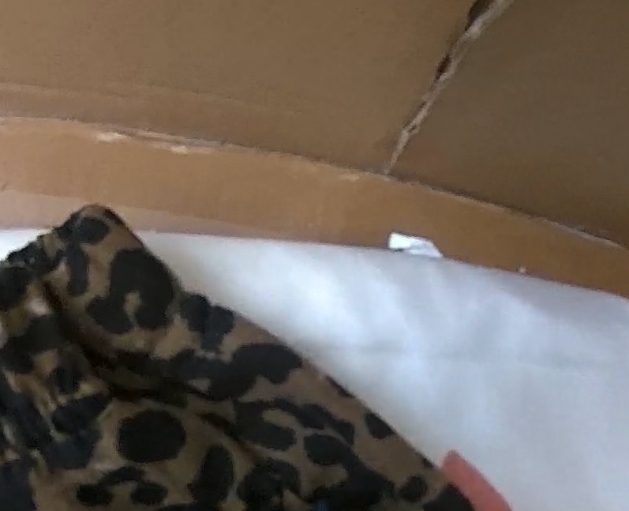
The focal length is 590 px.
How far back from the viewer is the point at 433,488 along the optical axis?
5.44 inches

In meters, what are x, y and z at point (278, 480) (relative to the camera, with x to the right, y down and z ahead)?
(-0.009, 0.054, 0.133)

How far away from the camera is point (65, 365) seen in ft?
0.449

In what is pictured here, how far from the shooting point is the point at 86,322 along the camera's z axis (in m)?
0.141

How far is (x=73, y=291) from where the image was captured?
5.54 inches

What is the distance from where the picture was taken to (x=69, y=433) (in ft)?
0.425

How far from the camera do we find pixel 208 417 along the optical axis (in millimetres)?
137

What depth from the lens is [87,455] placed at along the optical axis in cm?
12.7

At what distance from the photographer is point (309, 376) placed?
14.3 cm

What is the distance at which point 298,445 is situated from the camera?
13.6 centimetres

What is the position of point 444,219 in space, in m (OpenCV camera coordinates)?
(0.053, -0.016, 0.234)

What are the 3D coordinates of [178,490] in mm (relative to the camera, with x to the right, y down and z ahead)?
(-32, 55, 127)
